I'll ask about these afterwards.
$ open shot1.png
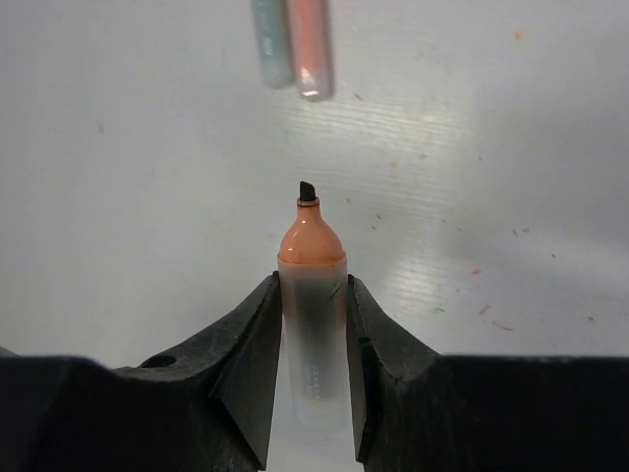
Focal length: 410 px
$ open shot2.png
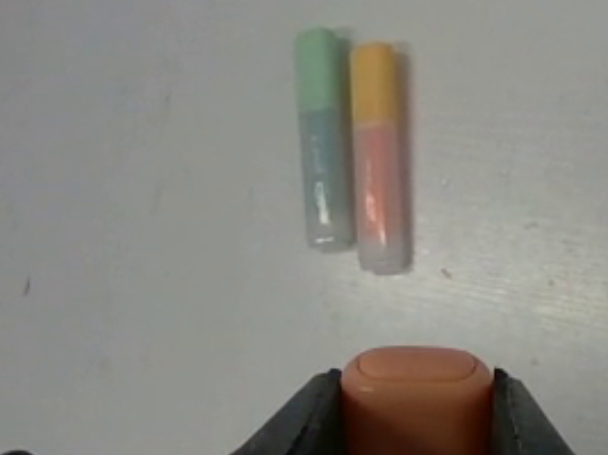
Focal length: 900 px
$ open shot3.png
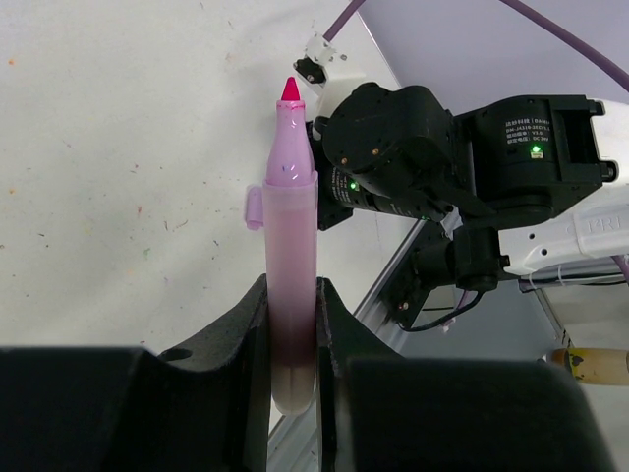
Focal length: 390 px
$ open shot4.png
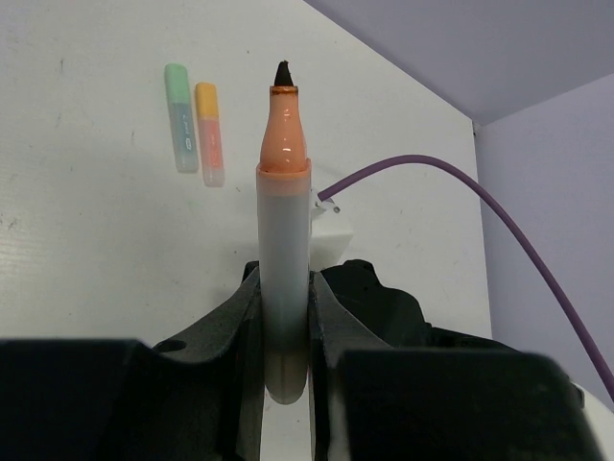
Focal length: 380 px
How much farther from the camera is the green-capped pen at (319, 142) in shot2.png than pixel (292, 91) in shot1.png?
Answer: 15.8 centimetres.
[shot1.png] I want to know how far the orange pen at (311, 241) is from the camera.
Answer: 13.1 centimetres.
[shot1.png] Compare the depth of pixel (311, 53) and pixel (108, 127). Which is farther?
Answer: Pixel (108, 127).
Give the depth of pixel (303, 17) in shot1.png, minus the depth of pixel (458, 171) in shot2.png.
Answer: -15.9 centimetres.
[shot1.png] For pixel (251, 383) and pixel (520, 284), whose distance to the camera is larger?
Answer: Pixel (520, 284).
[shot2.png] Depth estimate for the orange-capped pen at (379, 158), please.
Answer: 45.6 centimetres.
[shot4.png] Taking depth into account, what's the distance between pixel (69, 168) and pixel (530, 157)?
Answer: 87.9 centimetres.
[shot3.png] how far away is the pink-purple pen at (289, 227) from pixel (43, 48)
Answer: 35.5 centimetres.
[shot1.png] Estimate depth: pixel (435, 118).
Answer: 27.2 centimetres.
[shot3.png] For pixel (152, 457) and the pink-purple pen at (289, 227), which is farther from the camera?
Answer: The pink-purple pen at (289, 227).
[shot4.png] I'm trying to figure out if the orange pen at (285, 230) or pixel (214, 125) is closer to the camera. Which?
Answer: The orange pen at (285, 230).
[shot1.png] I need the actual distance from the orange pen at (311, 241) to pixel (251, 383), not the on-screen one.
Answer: 5.4 centimetres.
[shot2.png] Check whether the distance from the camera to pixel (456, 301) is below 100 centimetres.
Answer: Yep.
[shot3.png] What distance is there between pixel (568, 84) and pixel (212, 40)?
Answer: 52.9 centimetres.
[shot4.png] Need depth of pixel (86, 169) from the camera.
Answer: 35.0 centimetres.
